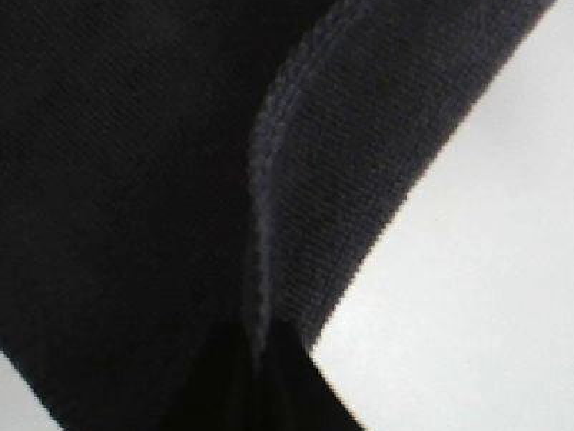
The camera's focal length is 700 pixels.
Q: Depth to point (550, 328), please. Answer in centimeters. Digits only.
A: 20.5
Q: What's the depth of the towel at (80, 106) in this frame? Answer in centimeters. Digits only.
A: 13.0
